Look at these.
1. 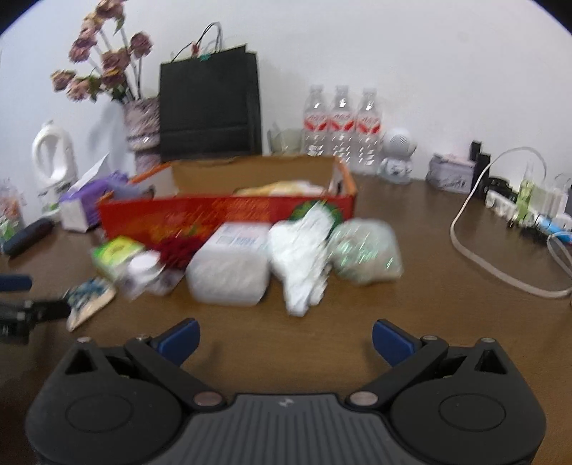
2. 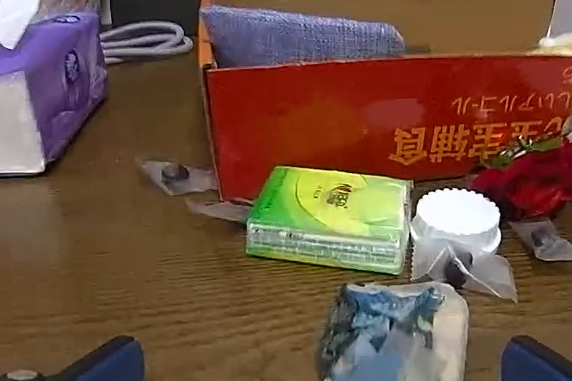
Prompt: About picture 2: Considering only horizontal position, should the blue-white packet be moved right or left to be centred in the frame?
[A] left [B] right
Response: [A] left

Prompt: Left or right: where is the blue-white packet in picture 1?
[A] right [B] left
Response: [B] left

